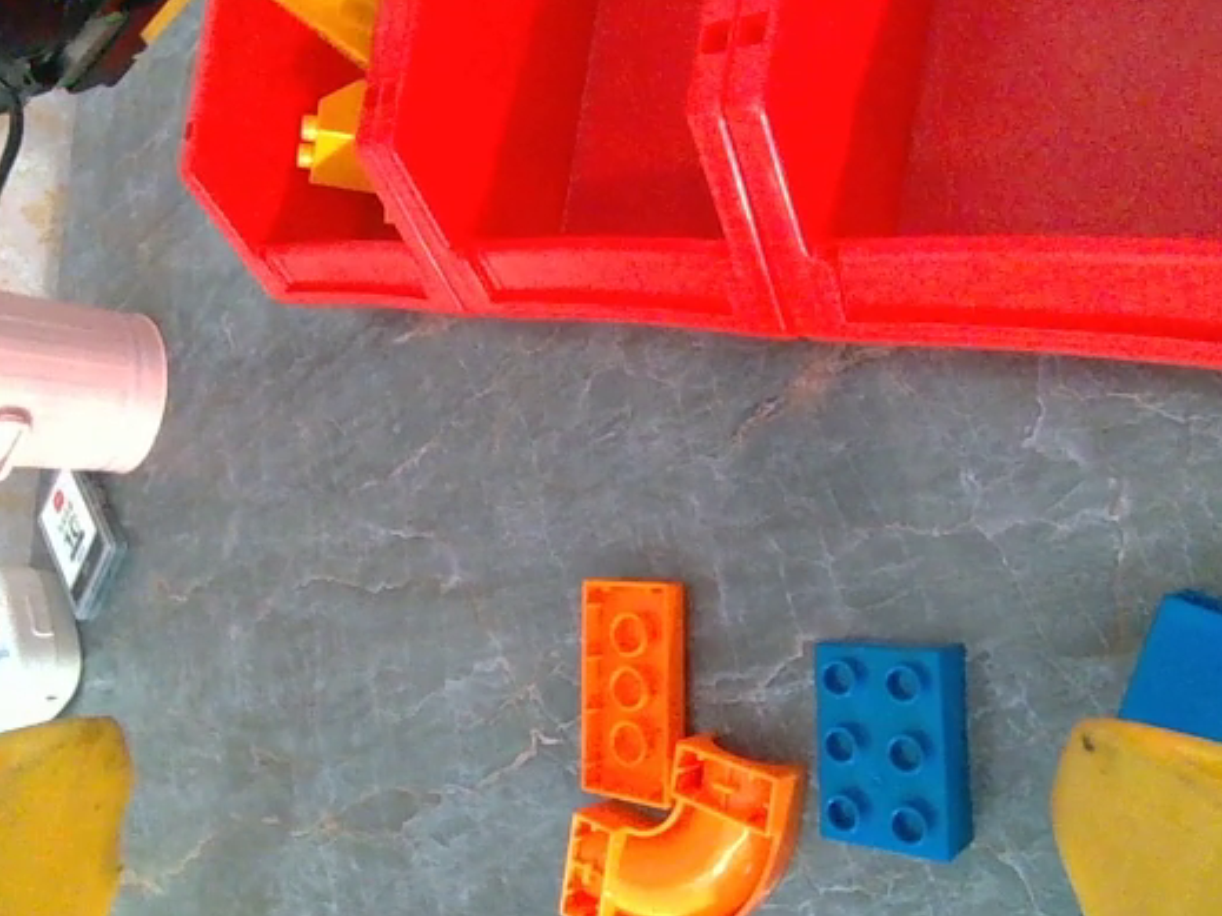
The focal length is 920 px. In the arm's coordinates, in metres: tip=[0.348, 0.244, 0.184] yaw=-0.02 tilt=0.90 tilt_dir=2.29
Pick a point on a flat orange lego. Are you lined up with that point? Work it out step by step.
Flat orange lego: pixel (632, 679)
Spot straight below the gripper: (1042, 654)
Offset right in the picture ≈ -0.114 m
Offset up in the picture ≈ -0.012 m
Picture right, in the arm's axes = (cos(yaw), sin(yaw)) = (cos(-0.02), sin(-0.02)) = (1.000, -0.020)
Picture up, in the arm's axes = (-sin(yaw), cos(yaw)) = (0.020, 1.000)
Move = offset right × picture right + offset up × picture up = -0.114 × (1.000, -0.020) + (-0.012) × (0.020, 1.000) = (-0.114, -0.010) m
Target = tip + move = (0.348, 0.244) + (-0.114, -0.010) = (0.234, 0.234) m
Distance to move = √((-0.114)² + (-0.010)²) = 0.114 m
Lined up (within 0.02 m)? 0.114 ≥ 0.02, so no
